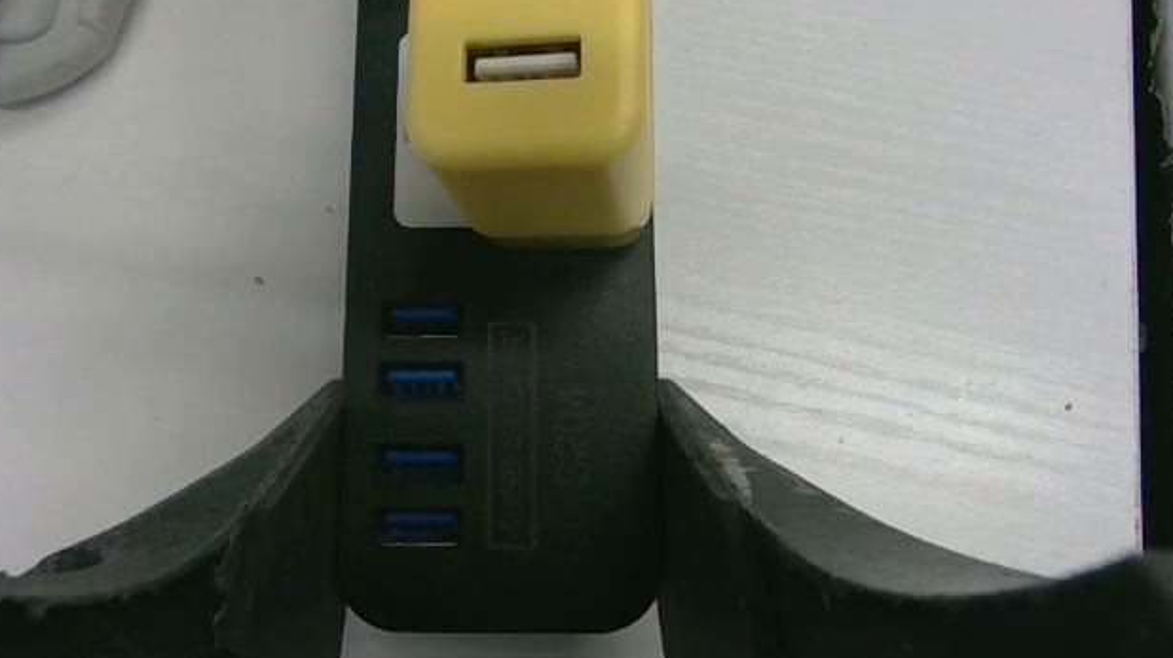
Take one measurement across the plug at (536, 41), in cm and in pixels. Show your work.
True size ≈ 2.6 cm
Opposite edges: (407, 41), (650, 41)
Size in pixels = 650 - 407 = 243 px
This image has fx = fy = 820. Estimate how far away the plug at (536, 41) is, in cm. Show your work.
Distance from the camera = focal length · true size / size in pixels = 820 · 2.6 / 243 = 8.8 cm
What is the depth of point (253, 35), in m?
0.185
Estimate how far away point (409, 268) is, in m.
0.129
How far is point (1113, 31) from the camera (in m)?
0.176
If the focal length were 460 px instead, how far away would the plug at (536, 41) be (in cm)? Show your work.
Distance from the camera = focal length · true size / size in pixels = 460 · 2.6 / 243 = 4.9 cm
